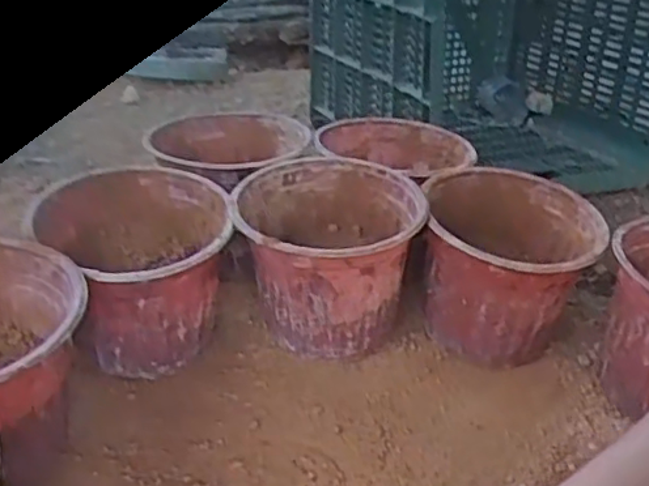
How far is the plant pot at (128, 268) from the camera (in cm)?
66.9
